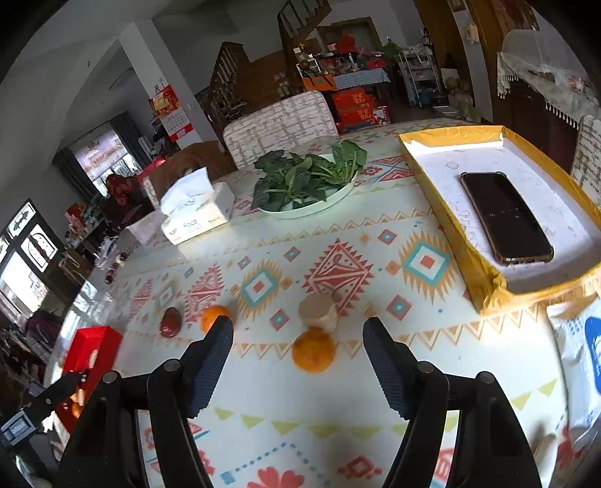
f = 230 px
From where the picture was taken, the spot at pixel (230, 89) is about 297.0 cm away.
Looking at the table near (338, 413) and the spot at pixel (319, 385), the camera sits closer to the table near (338, 413).
The camera's distance to the spot at pixel (106, 225) comes out to 268.8 cm.
The spot at pixel (144, 294) is farther from the camera than the spot at pixel (368, 258) by 13.3 cm.
The distance between the lens and the orange near (313, 350) is 15.8 cm.
